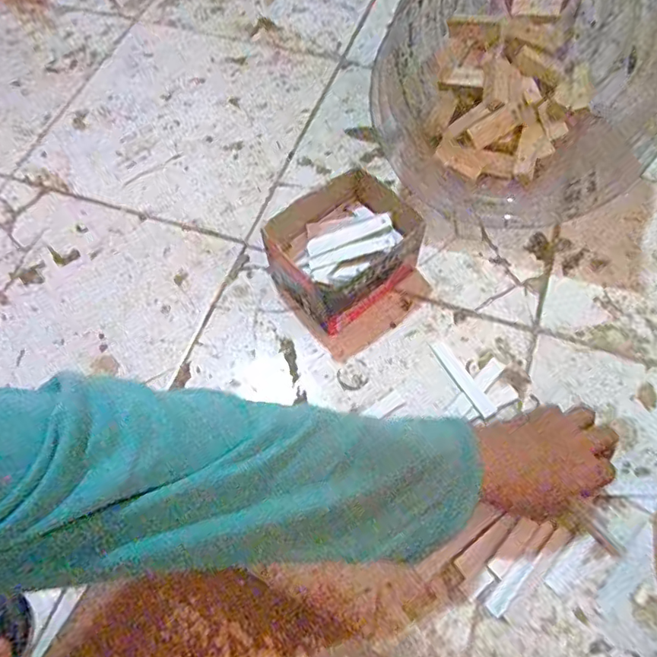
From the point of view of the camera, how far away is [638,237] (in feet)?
1.76

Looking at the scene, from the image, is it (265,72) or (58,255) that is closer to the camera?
(58,255)

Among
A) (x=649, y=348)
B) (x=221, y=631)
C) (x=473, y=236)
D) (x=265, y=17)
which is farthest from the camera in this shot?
(x=265, y=17)

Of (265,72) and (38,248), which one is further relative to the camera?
(265,72)

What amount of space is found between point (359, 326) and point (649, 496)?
0.902 ft

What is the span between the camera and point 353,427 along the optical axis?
0.30 metres

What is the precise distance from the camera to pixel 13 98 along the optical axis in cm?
65.3

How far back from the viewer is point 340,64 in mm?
663

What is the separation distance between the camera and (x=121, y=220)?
0.56m

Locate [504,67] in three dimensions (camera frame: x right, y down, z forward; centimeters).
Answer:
(18.6, -27.5, 56.0)

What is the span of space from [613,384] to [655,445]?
2.33 inches

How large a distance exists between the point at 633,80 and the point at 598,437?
1.184 ft

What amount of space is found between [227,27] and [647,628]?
78.7cm

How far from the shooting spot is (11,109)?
0.64 meters

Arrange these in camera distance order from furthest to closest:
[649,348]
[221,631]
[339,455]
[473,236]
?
[473,236] > [649,348] > [221,631] > [339,455]

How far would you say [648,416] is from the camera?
1.477 ft

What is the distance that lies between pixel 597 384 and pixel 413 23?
39.8 centimetres

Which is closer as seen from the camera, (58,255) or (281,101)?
(58,255)

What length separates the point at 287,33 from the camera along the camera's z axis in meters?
0.69

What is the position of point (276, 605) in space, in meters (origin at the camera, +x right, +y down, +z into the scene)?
(-0.037, 0.199, 0.381)

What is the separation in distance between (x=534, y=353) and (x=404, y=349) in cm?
11.8

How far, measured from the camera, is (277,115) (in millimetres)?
627

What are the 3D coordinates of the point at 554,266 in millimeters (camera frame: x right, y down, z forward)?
(223, -61, 522)
